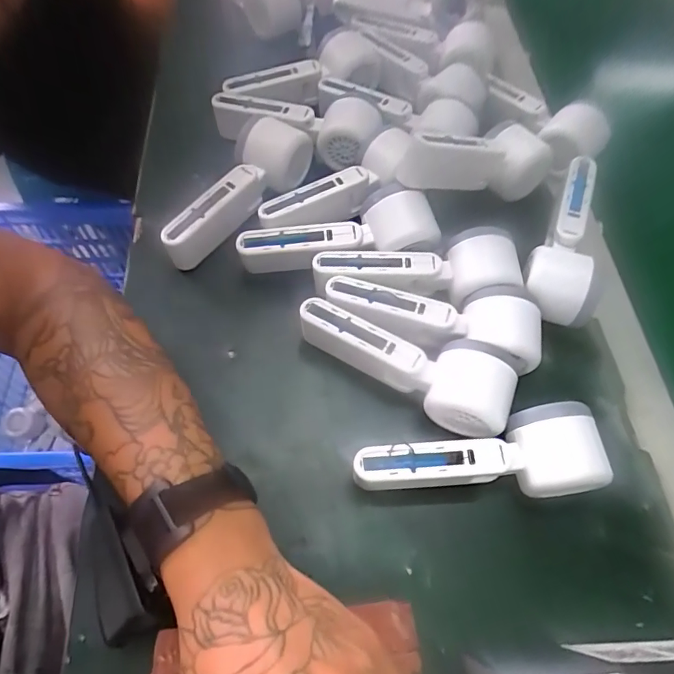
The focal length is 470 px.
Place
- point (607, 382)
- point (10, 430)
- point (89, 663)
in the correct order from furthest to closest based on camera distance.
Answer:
1. point (10, 430)
2. point (607, 382)
3. point (89, 663)

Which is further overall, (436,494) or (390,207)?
(390,207)

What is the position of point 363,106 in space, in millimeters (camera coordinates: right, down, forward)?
(24, -208, 422)

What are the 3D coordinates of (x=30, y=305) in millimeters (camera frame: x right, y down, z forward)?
(-187, -19, 286)

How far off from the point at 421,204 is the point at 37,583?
18.16 inches

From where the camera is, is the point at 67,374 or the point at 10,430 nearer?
the point at 67,374

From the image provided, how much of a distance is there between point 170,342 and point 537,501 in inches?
11.73

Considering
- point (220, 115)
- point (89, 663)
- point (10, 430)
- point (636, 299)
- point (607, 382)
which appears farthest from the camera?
point (10, 430)

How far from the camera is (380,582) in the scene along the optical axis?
12.21 inches

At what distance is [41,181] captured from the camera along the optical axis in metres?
0.797

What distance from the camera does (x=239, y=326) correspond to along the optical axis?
0.383m

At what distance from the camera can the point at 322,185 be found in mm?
395

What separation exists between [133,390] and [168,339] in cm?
9.1

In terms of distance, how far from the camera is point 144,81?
48.7 cm

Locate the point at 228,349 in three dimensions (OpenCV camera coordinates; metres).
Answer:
(-0.088, 0.010, 0.376)

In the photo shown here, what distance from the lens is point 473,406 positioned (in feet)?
1.036

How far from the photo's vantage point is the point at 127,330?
0.309 meters

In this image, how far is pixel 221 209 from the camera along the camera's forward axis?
15.88 inches

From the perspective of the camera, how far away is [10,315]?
28.0 centimetres

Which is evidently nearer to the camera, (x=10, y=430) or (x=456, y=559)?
(x=456, y=559)

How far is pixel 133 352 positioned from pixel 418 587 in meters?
0.241

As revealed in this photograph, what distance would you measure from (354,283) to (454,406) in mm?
119

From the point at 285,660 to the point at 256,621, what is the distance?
0.073 feet
